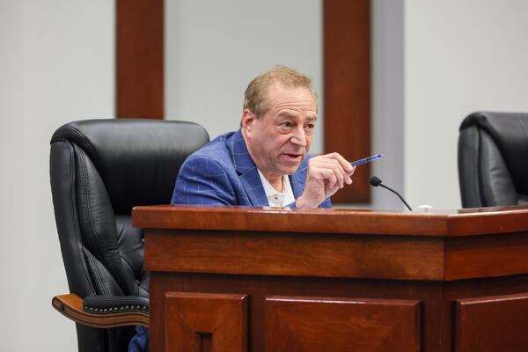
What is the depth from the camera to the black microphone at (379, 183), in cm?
754.1
